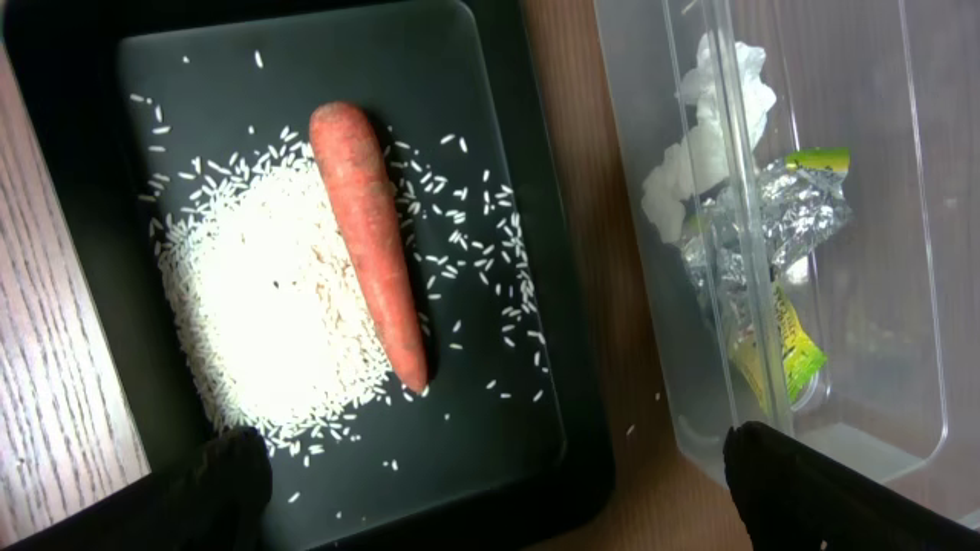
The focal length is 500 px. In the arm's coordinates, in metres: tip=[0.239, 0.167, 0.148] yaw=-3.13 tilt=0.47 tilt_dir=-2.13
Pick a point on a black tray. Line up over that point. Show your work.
Black tray: at (501, 481)
Spot straight below the gripper: (412, 329)
Offset right in the image ≈ 0.050 m
Offset up in the image ≈ -0.088 m
Image right, in the arm's axes = (cos(yaw), sin(yaw)) = (cos(-3.13), sin(-3.13)) = (-1.000, -0.012)
Image up, in the arm's axes = (-sin(yaw), cos(yaw)) = (0.012, -1.000)
Move = offset right × image right + offset up × image up = 0.050 × (-1.000, -0.012) + (-0.088) × (0.012, -1.000) = (-0.051, 0.087) m
Goal = tip + move = (0.239, 0.167) + (-0.051, 0.087) = (0.188, 0.254) m
Distance to move = √((-0.051)² + 0.087²) = 0.101 m
Already lined up (within 0.02 m)? 0.101 ≥ 0.02, so no
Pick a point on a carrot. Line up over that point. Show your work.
Carrot: at (342, 135)
Spot straight below the gripper: (412, 329)
Offset right in the image ≈ -0.030 m
Offset up in the image ≈ 0.086 m
Image right, in the arm's axes = (cos(yaw), sin(yaw)) = (cos(-3.13), sin(-3.13)) = (-1.000, -0.012)
Image up, in the arm's axes = (-sin(yaw), cos(yaw)) = (0.012, -1.000)
Move = offset right × image right + offset up × image up = -0.030 × (-1.000, -0.012) + 0.086 × (0.012, -1.000) = (0.031, -0.086) m
Goal = tip + move = (0.239, 0.167) + (0.031, -0.086) = (0.270, 0.081) m
Distance to move = √(0.031² + (-0.086)²) = 0.091 m
Already lined up (within 0.02 m)? 0.091 ≥ 0.02, so no
